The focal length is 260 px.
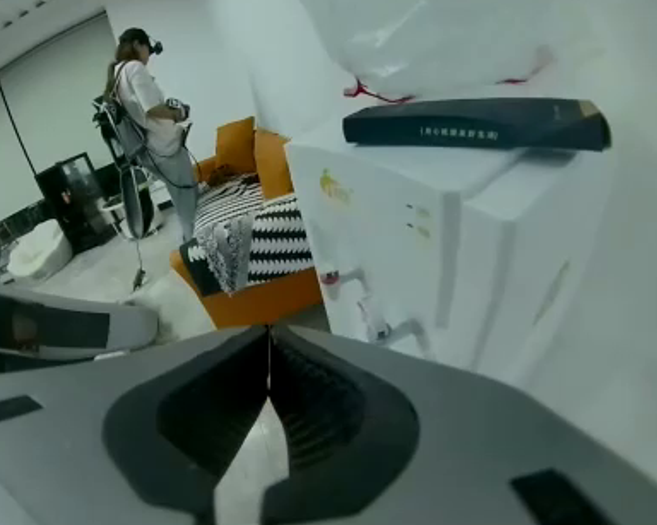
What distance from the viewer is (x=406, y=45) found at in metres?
0.15

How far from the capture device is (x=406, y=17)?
136mm

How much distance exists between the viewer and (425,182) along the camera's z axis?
13.3 cm

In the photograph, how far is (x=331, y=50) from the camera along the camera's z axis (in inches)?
7.99

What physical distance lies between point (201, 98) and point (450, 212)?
9.401 feet

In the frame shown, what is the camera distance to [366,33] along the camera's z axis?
156 millimetres

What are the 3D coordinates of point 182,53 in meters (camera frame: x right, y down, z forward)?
(-1.410, -2.053, 1.751)

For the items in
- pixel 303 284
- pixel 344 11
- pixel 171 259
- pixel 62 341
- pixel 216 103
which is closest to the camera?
pixel 62 341

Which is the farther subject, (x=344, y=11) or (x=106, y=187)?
(x=106, y=187)

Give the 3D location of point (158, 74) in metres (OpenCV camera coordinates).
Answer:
(-1.683, -1.858, 1.777)

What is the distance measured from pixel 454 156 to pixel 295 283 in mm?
777

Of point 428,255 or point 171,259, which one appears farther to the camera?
point 171,259

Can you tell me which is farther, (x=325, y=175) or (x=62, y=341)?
(x=325, y=175)

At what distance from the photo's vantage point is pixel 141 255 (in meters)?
1.91

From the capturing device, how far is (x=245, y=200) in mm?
1373

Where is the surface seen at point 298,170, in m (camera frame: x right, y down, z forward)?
(-0.034, -0.109, 0.292)

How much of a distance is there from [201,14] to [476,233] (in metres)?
3.11

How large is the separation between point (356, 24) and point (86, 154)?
3131 mm

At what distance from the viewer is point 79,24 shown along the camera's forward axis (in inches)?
45.55

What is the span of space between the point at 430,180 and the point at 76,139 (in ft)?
11.67

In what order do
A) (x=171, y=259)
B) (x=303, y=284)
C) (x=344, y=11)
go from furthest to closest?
(x=303, y=284)
(x=171, y=259)
(x=344, y=11)

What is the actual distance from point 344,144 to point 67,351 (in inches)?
9.29

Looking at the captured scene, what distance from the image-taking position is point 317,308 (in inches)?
46.87
